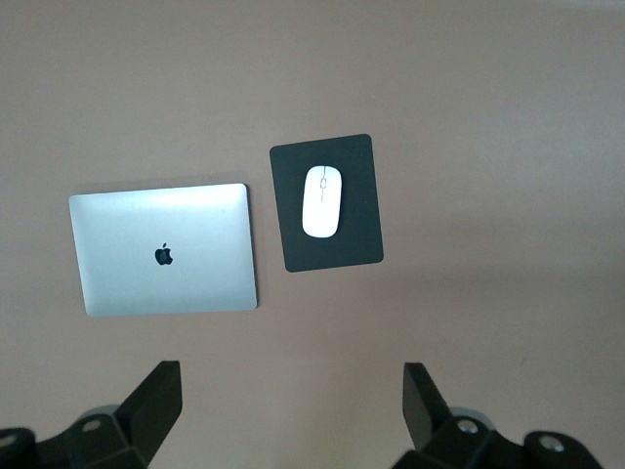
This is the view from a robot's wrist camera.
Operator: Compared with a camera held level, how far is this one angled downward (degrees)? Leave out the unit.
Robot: 82
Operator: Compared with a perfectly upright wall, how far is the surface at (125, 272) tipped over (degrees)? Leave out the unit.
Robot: 89
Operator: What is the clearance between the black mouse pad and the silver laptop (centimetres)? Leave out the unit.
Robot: 4
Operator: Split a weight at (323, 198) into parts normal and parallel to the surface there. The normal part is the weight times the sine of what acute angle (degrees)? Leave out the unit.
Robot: 89
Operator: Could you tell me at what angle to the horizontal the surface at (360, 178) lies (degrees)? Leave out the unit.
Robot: 0
